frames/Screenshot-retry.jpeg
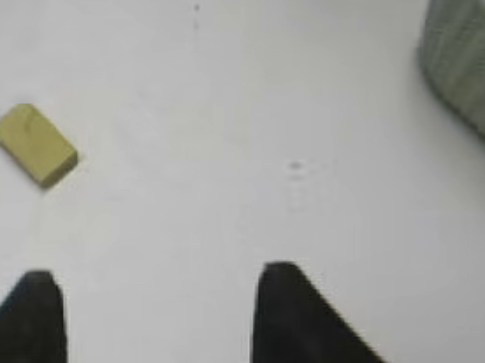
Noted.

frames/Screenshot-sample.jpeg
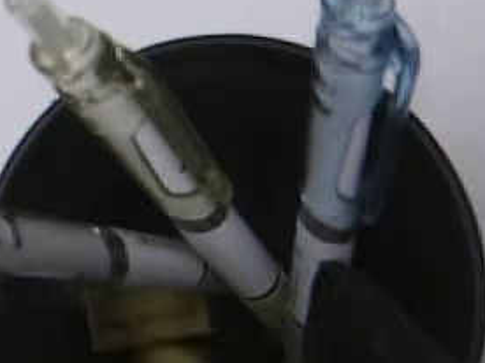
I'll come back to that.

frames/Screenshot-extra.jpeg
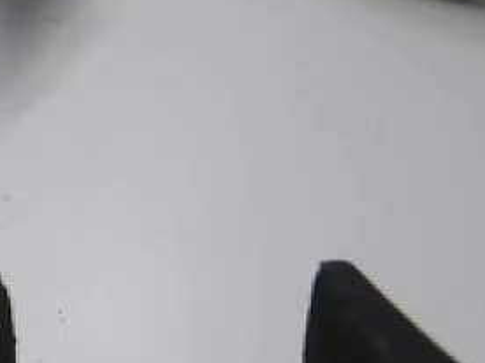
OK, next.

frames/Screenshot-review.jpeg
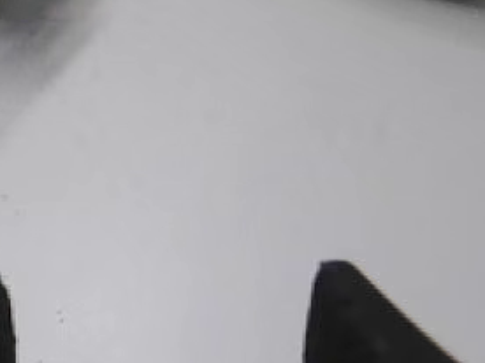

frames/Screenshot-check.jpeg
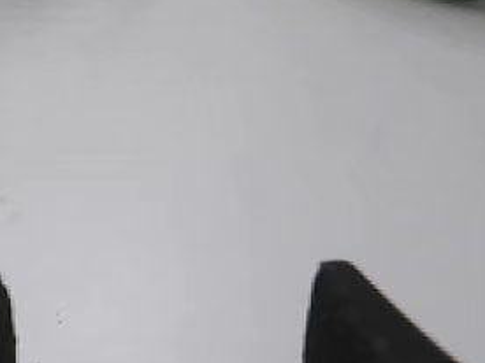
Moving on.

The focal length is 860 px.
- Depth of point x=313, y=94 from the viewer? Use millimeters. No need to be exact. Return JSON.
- {"estimate_mm": 452}
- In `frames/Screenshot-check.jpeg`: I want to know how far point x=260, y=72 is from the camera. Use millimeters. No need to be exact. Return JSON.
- {"estimate_mm": 459}
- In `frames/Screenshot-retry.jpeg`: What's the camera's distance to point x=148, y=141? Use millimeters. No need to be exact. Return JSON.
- {"estimate_mm": 362}
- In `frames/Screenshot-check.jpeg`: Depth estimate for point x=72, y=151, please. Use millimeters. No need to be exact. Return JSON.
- {"estimate_mm": 416}
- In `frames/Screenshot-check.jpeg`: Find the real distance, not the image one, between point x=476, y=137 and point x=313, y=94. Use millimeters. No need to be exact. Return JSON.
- {"estimate_mm": 84}
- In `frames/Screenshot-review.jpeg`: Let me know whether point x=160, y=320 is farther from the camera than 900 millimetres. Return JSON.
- {"estimate": false}
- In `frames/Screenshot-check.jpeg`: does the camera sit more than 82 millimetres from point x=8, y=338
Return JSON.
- {"estimate": true}
